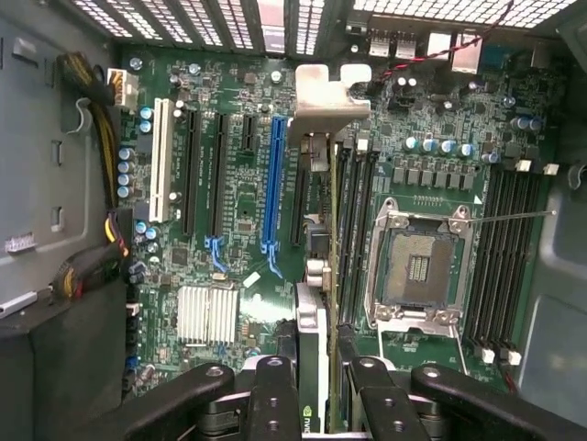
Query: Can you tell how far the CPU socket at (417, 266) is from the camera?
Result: around 27.7 cm
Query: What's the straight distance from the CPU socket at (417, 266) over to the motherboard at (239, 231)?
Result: around 13.9 cm
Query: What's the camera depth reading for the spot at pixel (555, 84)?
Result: around 26.1 cm
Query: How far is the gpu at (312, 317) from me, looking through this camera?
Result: around 14.0 cm
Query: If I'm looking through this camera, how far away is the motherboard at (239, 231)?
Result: around 27.2 cm
